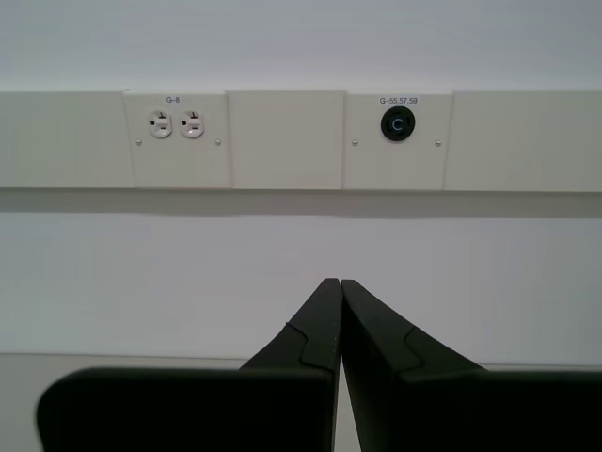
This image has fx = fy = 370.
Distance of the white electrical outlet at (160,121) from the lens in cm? The white electrical outlet at (160,121) sits about 43.7 centimeters away.
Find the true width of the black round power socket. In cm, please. Probably around 4.0 centimeters.
